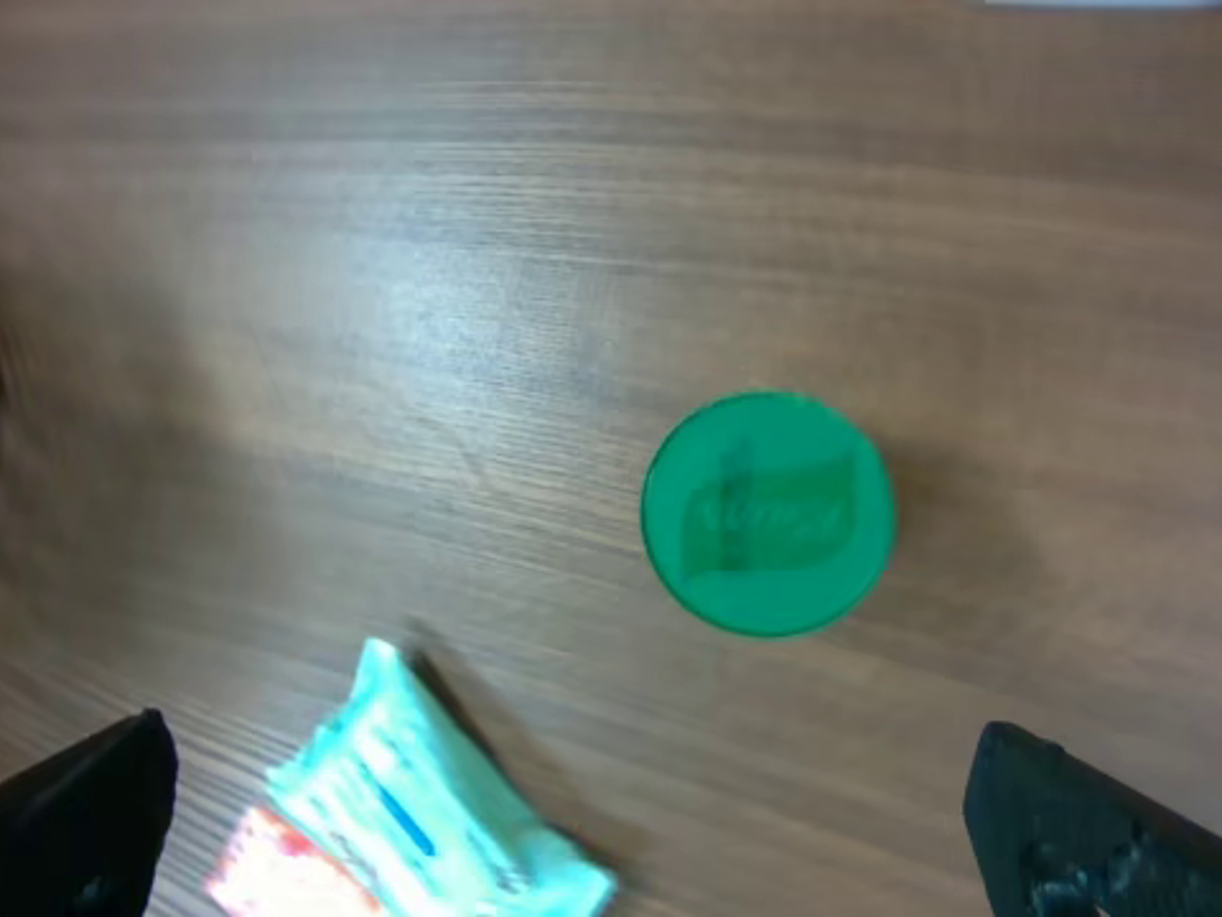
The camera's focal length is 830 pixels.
Q1. If this photo were rotated a full 360 degrees, would the white packet at (x=393, y=790) end up to the left or right of the green-lidded jar at (x=767, y=497)?
A1. left

Q2. Of the white packet at (x=393, y=790) or the green-lidded jar at (x=767, y=497), which would a left-moving sweep hit last?
A2. the white packet

